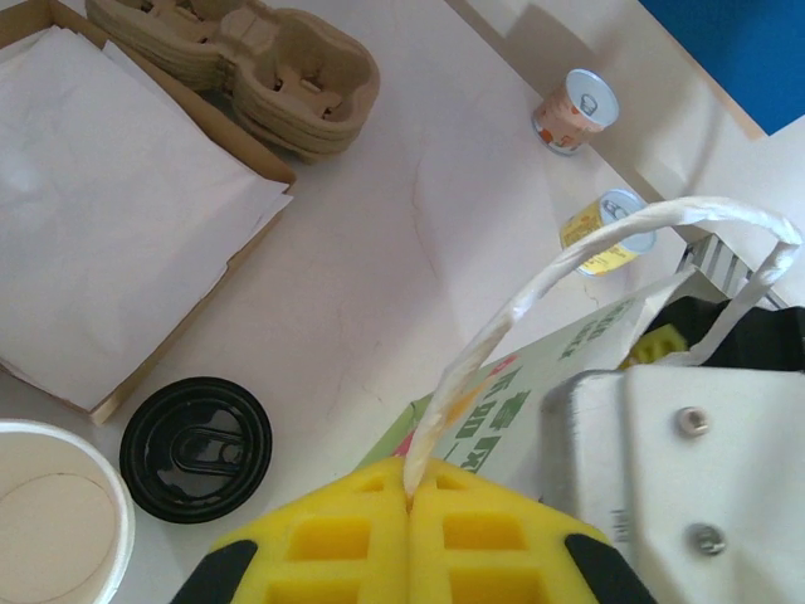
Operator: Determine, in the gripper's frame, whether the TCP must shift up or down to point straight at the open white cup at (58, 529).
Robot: Down.
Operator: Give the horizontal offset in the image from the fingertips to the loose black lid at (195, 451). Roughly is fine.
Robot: Left: 14 cm.
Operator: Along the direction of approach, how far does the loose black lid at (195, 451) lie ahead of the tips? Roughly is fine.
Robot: Approximately 18 cm.
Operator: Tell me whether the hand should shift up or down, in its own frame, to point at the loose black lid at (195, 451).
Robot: Down.
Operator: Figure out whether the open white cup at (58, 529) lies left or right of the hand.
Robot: Left.
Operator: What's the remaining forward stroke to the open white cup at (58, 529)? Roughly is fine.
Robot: Approximately 11 cm.
